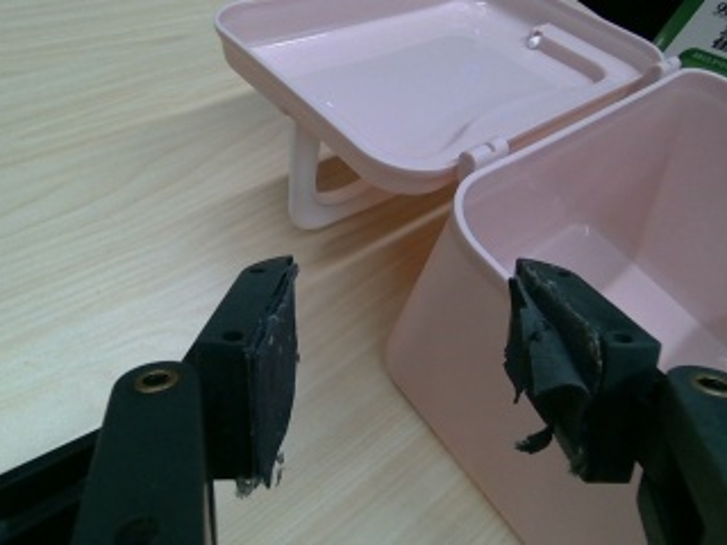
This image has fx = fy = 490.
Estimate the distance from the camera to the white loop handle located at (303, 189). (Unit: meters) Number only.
0.263

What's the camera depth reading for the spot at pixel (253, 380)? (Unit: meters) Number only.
0.072

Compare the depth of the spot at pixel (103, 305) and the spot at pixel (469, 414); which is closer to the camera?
spot at pixel (469, 414)

